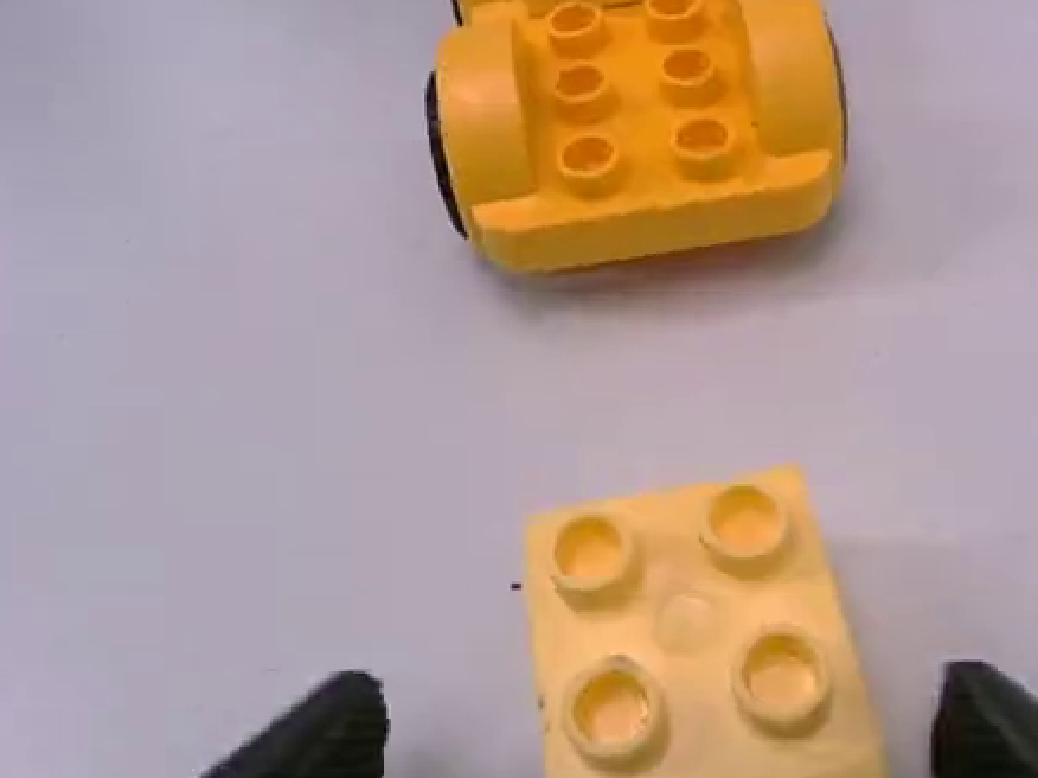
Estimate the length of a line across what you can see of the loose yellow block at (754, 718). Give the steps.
Real span: about 3.2 cm
Opposite edges: (544, 757), (870, 698)
Span in the image = sqrt((870 - 544)^2 + (757 - 698)^2) = 331 px
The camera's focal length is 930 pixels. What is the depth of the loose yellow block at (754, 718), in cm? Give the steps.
Distance = focal length * real span / span in the image = 930 * 3.2 / 331 = 9.0 cm
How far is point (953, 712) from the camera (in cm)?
8.9
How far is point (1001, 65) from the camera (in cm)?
16.6
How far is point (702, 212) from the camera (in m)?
0.129
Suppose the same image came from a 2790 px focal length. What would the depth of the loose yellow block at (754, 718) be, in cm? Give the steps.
Distance = focal length * real span / span in the image = 2790 * 3.2 / 331 = 27.0 cm
